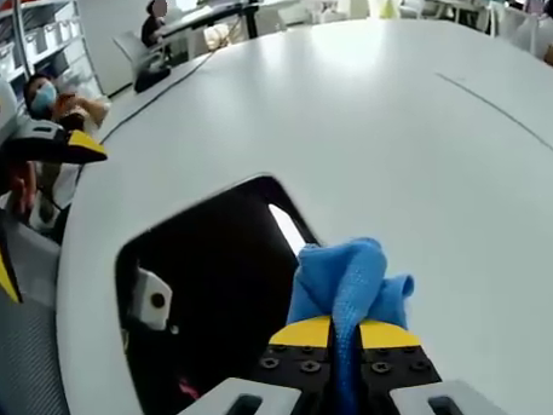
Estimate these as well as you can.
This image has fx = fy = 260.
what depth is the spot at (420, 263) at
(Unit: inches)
5 inches.
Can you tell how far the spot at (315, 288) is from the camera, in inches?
5 inches.
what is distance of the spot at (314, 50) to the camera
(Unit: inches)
17 inches.
